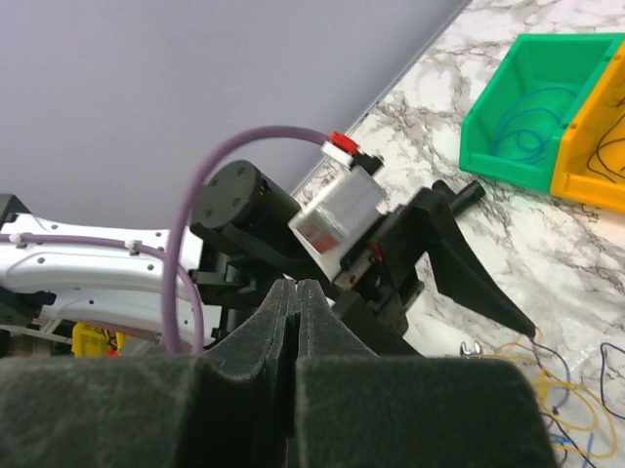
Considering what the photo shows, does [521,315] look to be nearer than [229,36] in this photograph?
Yes

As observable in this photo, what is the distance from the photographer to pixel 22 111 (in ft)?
1.754

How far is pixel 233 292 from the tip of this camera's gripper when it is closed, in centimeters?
20.1

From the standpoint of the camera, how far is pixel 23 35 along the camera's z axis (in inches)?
19.33

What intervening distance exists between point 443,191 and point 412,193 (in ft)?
0.208

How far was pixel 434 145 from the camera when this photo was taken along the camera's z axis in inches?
23.76

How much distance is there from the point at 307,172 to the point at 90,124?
40.1 cm

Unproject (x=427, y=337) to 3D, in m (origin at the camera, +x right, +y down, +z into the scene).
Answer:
(0.141, 0.128, 0.482)

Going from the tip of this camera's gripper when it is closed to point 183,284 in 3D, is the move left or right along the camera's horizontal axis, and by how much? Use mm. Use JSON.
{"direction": "left", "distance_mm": 110}

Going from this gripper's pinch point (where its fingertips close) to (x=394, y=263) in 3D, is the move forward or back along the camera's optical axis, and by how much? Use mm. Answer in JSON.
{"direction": "forward", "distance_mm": 119}

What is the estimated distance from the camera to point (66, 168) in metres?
0.600

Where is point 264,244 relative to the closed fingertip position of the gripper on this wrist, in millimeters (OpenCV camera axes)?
(-31, -14, 130)

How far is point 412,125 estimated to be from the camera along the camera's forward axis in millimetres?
650

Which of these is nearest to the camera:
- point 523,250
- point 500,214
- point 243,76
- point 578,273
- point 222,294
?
point 222,294

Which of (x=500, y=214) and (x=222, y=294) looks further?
(x=500, y=214)

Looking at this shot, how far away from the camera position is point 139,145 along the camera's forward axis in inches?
24.91

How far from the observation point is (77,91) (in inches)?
21.69

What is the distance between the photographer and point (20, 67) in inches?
19.95

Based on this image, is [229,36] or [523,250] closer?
[523,250]

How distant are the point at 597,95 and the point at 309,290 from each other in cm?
43.7

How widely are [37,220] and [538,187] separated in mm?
528

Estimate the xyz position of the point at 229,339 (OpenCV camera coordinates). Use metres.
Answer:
(-0.020, 0.024, 0.087)

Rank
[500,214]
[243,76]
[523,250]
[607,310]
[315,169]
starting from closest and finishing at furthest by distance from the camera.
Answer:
[607,310] → [523,250] → [500,214] → [243,76] → [315,169]

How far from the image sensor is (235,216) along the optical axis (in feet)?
0.842

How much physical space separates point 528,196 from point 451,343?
209 mm

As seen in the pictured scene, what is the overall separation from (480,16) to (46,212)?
0.808m

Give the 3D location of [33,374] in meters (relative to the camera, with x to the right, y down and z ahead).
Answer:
(-0.025, 0.012, 0.033)
